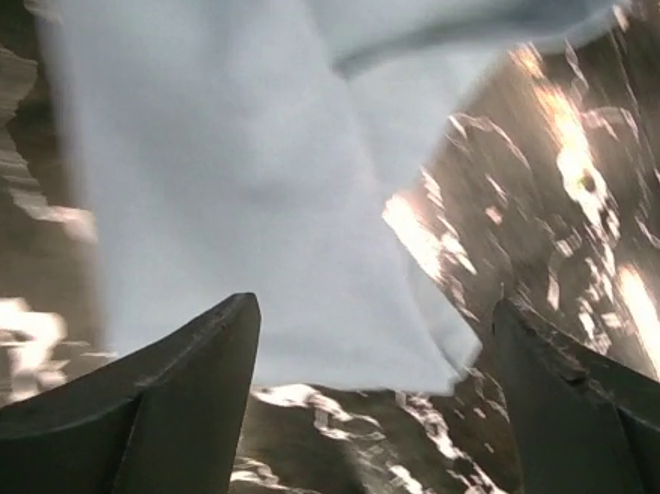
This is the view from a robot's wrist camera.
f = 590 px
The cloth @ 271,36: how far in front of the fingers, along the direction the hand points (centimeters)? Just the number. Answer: 16.2
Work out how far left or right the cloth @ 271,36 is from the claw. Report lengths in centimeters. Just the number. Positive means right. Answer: -5.1
